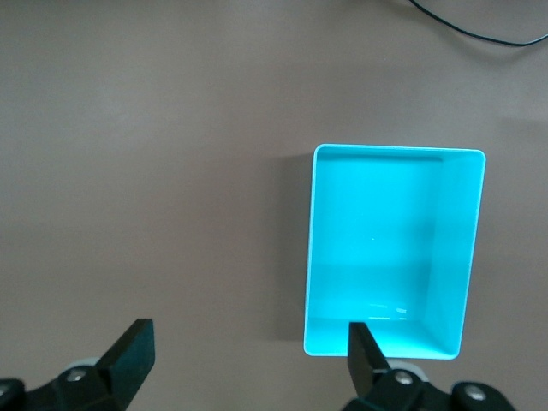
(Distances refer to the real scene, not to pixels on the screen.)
- distance between the spot at pixel (518, 44) and the spot at pixel (265, 175): 46.2 centimeters.
- deeper of the spot at pixel (493, 345) and the spot at pixel (518, 44): The spot at pixel (493, 345).
- distance from camera to the spot at pixel (93, 114): 54.9 centimeters.
- the spot at pixel (265, 175) depth: 56.5 centimeters.
